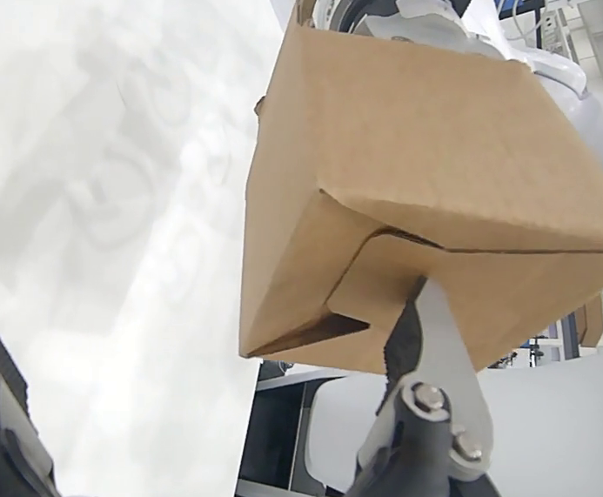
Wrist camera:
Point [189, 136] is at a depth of 37.1 cm.
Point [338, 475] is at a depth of 56.3 cm.
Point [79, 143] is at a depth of 25.0 cm.
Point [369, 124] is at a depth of 11.3 cm.
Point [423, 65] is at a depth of 14.2 cm.
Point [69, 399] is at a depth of 22.4 cm.
